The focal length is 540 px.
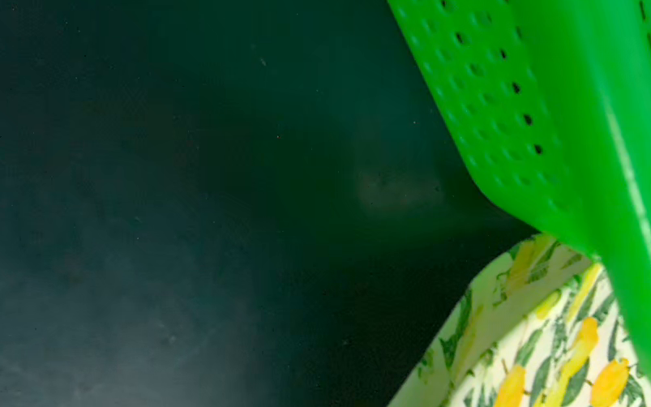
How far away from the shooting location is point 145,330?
0.143 metres

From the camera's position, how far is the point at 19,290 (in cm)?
13.1

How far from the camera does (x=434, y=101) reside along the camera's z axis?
0.169 meters

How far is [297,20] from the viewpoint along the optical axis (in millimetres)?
151

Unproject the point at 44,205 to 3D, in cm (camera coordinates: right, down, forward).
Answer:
(-6.6, 0.1, 13.2)

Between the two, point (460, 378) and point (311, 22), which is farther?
point (311, 22)

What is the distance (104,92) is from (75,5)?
1.8cm

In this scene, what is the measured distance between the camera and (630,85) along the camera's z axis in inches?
2.85

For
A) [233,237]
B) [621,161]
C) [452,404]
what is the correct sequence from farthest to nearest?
[233,237]
[452,404]
[621,161]

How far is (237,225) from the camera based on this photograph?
0.149m

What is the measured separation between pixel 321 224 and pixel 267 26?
5.1 centimetres

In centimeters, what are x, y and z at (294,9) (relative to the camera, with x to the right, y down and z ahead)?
(-0.8, -4.6, 15.1)

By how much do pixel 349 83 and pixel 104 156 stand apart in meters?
0.067

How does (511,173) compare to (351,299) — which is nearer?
(511,173)

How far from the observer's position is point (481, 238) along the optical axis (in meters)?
0.180

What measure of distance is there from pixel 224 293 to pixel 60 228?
0.043 m

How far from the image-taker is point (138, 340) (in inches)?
5.61

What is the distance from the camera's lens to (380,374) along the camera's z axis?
6.70 inches

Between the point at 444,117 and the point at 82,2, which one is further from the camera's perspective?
the point at 444,117

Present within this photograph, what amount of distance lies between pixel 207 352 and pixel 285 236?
37mm

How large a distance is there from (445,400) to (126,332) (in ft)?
0.272

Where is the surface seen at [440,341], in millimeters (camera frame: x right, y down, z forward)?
(31, 34, 140)

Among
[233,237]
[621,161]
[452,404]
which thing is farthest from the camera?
[233,237]
